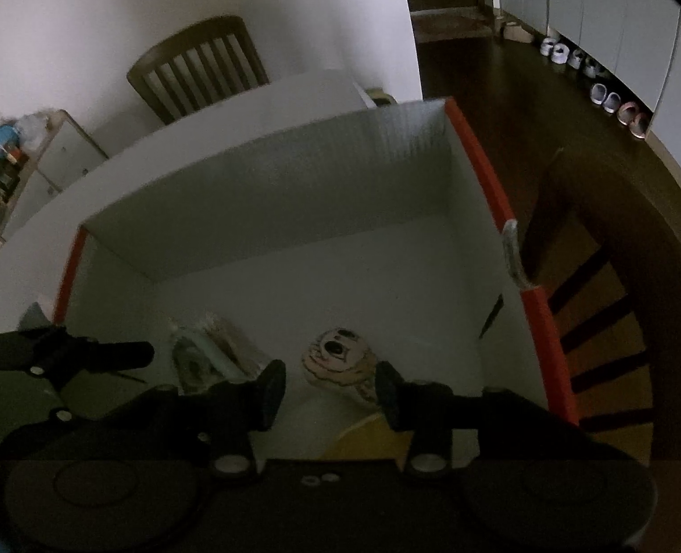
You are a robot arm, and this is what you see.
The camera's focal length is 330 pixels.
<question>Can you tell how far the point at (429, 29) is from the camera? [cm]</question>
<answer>Estimated at 179.6 centimetres.</answer>
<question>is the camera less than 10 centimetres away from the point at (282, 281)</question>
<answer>Nope.</answer>
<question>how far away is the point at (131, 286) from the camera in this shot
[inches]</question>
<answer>About 9.9 inches from the camera.</answer>
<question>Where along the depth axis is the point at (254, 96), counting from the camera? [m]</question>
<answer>About 0.412 metres.</answer>
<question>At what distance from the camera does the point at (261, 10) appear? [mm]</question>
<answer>That's 771 millimetres.</answer>
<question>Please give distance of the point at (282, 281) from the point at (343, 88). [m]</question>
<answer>Roughly 0.270 metres.</answer>
